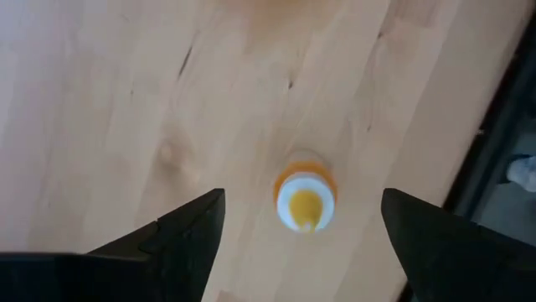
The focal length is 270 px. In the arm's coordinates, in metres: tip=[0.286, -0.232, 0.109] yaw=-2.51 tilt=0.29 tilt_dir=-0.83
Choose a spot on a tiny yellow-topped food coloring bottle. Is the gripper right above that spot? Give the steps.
Tiny yellow-topped food coloring bottle: at (306, 201)
Going straight down, the gripper lands at: (292, 188)
Gap right in the picture ≈ 0.007 m
Gap up in the picture ≈ -0.005 m
Picture right, in the arm's axes = (cos(yaw), sin(yaw)) = (cos(-2.51), sin(-2.51)) = (-0.807, -0.590)
Picture up, in the arm's axes = (-sin(yaw), cos(yaw)) = (0.590, -0.807)
Move = gap right × picture right + gap up × picture up = 0.007 × (-0.807, -0.590) + (-0.005) × (0.590, -0.807) = (-0.009, 0.000) m
Target = tip + move = (0.286, -0.232) + (-0.009, 0.000) = (0.277, -0.232) m
Distance to move = √((-0.009)² + 0.000²) = 0.009 m
Lined up (within 0.02 m)? 0.009 < 0.02, so yes
